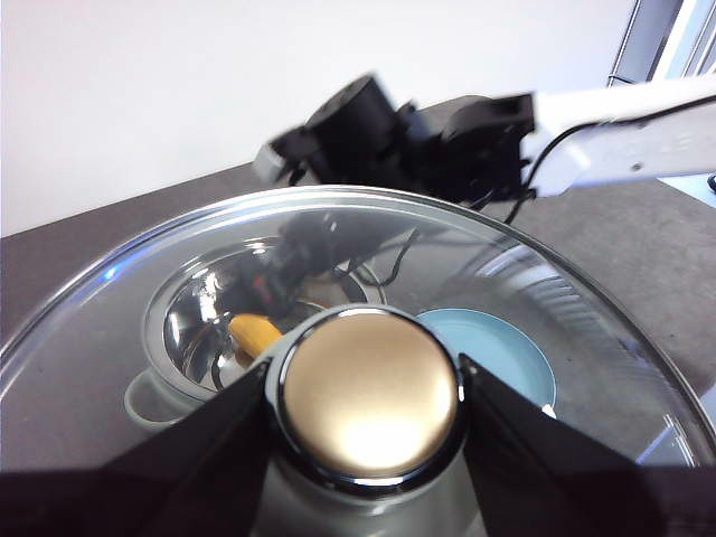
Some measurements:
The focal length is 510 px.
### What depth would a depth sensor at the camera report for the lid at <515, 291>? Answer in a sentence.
The camera sees the lid at <515, 291> at a depth of 0.231 metres.

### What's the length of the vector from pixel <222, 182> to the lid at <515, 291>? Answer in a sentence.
The straight-line distance between pixel <222, 182> and the lid at <515, 291> is 0.783 metres.

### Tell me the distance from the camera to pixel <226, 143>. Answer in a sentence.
Pixel <226, 143> has a depth from the camera of 0.937 metres.

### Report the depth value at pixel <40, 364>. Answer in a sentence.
The picture puts pixel <40, 364> at a depth of 0.183 metres.

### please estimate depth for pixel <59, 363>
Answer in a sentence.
The z-distance from the camera to pixel <59, 363> is 0.187 metres.

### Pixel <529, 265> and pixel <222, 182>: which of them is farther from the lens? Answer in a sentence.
Out of pixel <529, 265> and pixel <222, 182>, the one further from the camera is pixel <222, 182>.

